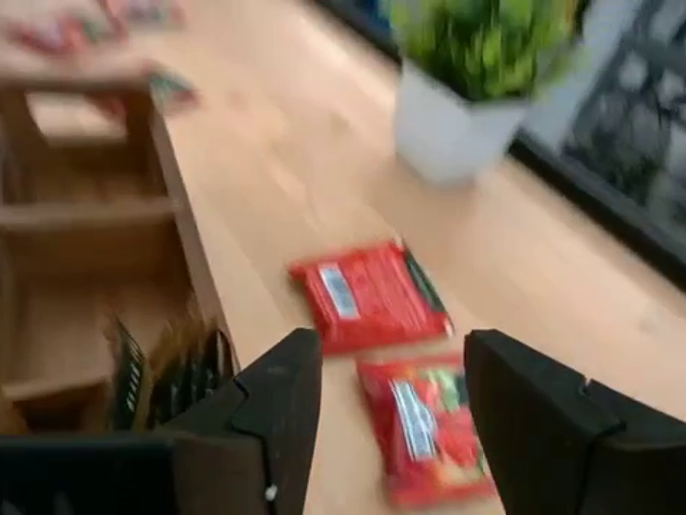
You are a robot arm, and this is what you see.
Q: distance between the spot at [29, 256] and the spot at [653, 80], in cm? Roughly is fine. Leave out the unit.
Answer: 264
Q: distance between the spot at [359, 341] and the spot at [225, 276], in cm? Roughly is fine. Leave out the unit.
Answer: 9
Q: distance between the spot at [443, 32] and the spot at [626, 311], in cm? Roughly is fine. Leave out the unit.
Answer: 22
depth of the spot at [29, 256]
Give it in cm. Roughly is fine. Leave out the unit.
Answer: 20
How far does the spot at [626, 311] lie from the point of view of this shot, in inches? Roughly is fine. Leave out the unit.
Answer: 12
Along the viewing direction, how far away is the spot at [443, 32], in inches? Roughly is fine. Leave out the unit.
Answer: 11
